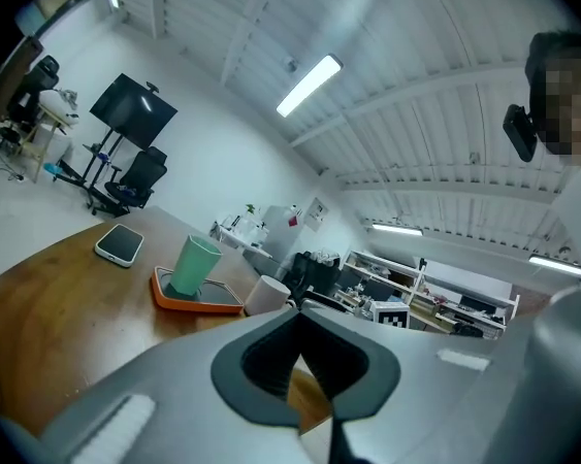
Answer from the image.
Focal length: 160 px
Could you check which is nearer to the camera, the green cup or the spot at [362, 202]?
the green cup
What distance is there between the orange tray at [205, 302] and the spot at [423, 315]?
approximately 341 centimetres
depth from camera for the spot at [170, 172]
approximately 205 centimetres
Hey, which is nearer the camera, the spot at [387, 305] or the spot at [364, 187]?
the spot at [387, 305]
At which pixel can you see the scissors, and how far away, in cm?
not in frame
